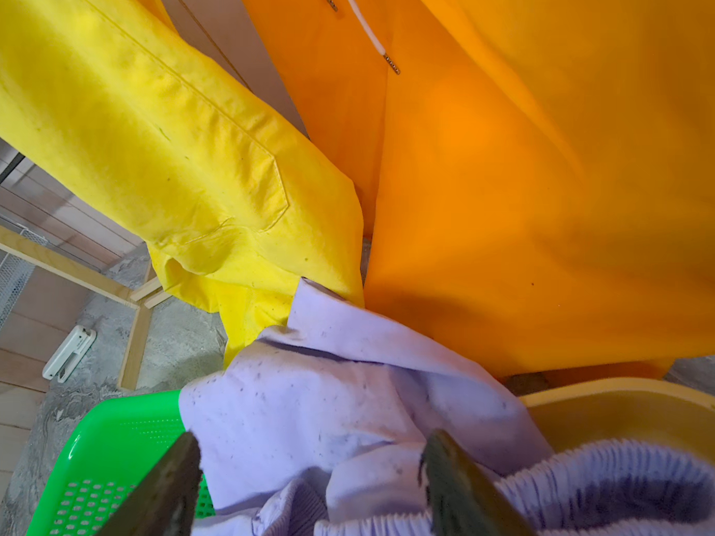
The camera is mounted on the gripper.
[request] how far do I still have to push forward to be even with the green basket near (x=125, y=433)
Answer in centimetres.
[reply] 18.9 centimetres
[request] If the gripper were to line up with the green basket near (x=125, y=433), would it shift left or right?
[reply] Left
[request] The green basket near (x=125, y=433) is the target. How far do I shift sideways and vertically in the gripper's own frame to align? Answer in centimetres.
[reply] Left by 20.5 centimetres and down by 24.1 centimetres
